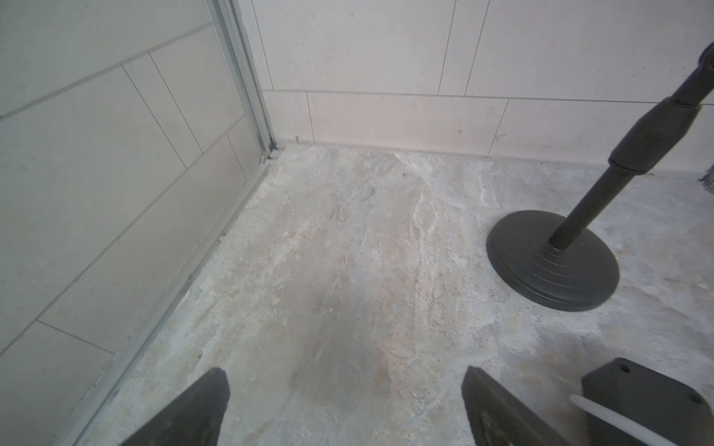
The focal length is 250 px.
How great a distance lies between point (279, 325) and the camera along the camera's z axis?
0.23 m

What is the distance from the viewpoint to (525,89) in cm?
34.2

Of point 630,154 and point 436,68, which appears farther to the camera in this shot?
point 436,68

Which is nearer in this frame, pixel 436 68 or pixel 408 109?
pixel 436 68

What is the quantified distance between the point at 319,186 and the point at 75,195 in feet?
0.80

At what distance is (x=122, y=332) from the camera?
27.3cm

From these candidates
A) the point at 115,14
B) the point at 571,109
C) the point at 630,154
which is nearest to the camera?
the point at 630,154

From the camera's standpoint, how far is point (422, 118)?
1.297 feet

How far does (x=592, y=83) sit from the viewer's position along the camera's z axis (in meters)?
0.32

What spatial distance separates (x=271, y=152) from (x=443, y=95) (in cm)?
29.3

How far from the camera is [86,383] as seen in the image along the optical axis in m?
0.25

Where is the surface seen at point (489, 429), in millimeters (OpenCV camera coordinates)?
(43, 56, 75)

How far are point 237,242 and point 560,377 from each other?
330mm

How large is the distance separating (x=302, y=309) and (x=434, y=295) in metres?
0.13

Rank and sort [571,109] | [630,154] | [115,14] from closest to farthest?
1. [630,154]
2. [115,14]
3. [571,109]

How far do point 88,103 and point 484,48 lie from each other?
1.422ft

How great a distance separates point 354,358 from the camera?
0.21 m

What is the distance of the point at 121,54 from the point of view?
0.748 ft

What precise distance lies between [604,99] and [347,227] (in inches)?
14.63

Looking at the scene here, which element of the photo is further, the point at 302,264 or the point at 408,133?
the point at 408,133

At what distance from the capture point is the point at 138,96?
0.25 meters

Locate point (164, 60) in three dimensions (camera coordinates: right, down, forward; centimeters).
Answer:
(-19.3, -17.2, 26.4)

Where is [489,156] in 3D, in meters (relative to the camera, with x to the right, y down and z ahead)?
(0.226, -0.114, 0.394)
